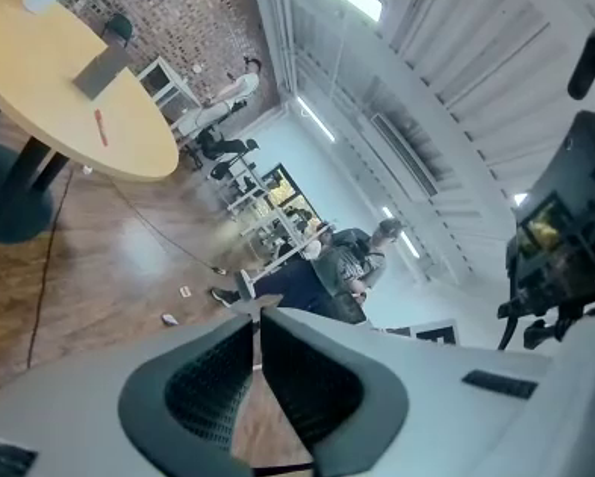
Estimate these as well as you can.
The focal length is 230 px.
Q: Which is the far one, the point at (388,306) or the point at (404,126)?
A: the point at (388,306)
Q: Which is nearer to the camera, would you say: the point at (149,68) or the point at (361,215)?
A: the point at (149,68)
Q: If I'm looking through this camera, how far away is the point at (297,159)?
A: about 14.9 feet
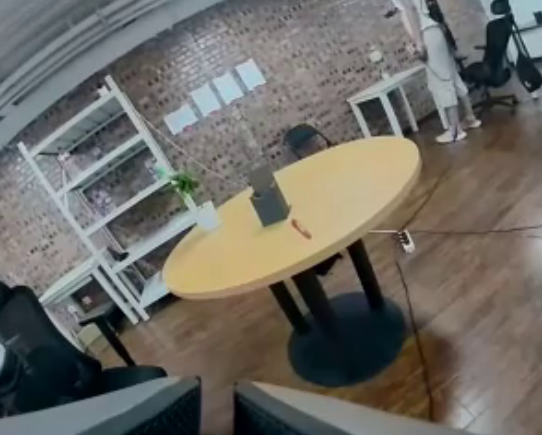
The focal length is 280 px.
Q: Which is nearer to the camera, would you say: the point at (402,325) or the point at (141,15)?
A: the point at (402,325)
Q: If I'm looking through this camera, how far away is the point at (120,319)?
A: about 8.3 feet
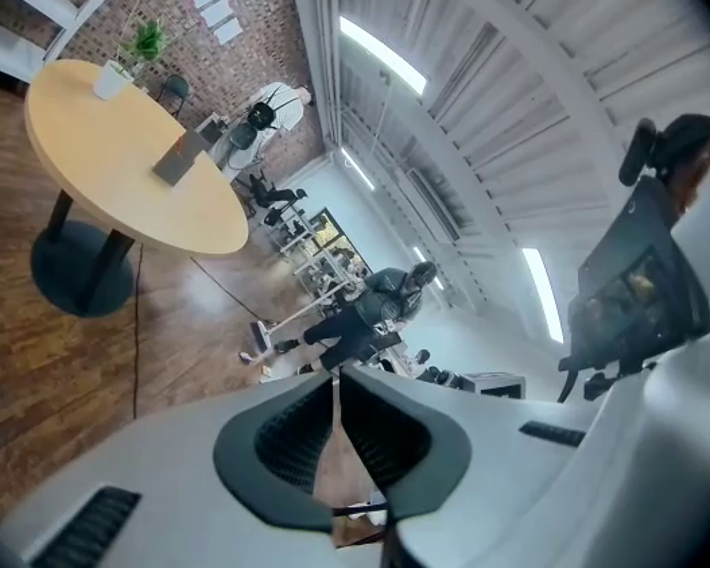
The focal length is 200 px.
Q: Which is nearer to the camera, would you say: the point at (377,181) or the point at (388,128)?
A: the point at (388,128)
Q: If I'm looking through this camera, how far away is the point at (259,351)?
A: about 4.9 feet
